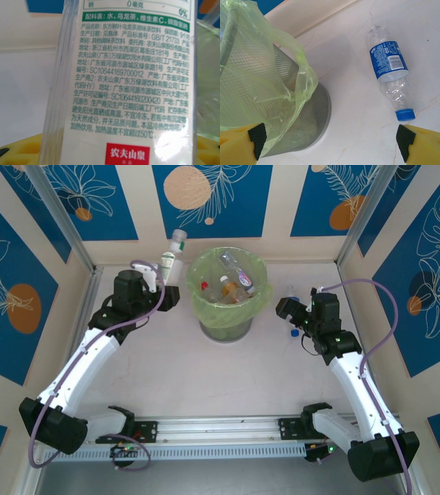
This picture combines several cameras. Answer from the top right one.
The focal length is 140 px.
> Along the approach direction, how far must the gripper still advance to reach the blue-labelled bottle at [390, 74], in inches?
7.4
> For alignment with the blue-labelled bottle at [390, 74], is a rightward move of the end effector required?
Yep.
